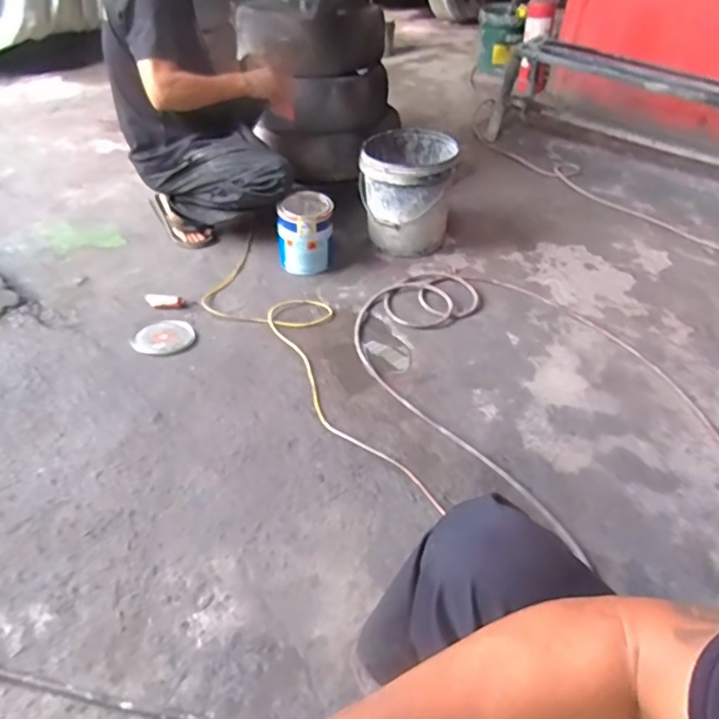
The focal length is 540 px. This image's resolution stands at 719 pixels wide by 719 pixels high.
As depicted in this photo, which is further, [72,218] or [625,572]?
[72,218]

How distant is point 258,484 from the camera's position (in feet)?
3.534

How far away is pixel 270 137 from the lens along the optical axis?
1945 millimetres

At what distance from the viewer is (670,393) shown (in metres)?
1.298

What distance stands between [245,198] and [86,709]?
125.0cm

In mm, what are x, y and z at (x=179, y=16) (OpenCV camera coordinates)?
(-496, -947, 1496)

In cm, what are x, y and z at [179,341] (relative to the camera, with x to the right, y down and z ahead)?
(-46.1, -4.6, 139.0)

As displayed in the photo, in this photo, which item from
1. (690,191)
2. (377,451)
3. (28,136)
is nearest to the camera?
(377,451)

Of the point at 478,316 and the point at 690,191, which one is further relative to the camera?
the point at 690,191

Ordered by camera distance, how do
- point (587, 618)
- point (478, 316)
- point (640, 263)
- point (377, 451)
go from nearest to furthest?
point (587, 618) → point (377, 451) → point (478, 316) → point (640, 263)

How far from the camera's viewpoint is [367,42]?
1.938m

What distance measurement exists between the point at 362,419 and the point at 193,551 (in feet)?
1.481

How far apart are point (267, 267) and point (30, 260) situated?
2.331 ft

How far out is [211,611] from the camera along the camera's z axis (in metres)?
0.890

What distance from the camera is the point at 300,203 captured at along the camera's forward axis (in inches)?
64.76

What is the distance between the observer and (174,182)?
1583 mm

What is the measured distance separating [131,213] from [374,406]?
1123 mm

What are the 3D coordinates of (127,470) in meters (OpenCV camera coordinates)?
(-0.450, 0.215, 1.052)

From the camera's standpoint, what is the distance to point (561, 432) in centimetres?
122.4

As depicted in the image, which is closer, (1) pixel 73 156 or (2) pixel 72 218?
(2) pixel 72 218

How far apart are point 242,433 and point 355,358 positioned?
1.222ft

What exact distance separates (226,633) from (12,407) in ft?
2.237

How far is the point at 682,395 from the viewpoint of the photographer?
4.242ft
